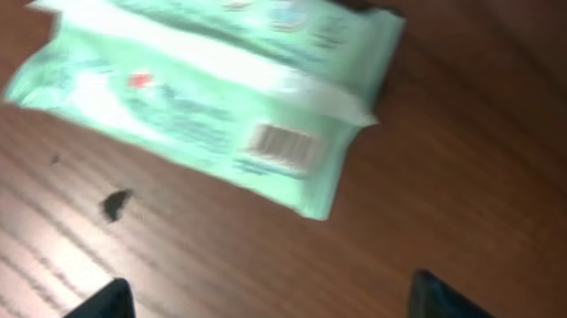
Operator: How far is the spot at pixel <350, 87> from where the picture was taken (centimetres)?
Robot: It's about 16.3 cm away.
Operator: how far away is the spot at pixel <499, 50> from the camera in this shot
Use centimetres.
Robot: Approximately 16.9 cm.
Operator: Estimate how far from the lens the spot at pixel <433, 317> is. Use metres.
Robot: I'd estimate 0.081 m.
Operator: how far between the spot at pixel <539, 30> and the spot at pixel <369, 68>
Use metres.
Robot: 0.069 m
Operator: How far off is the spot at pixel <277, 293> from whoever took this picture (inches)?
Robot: Maybe 7.2 in.
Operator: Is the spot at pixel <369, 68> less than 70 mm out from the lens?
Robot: no
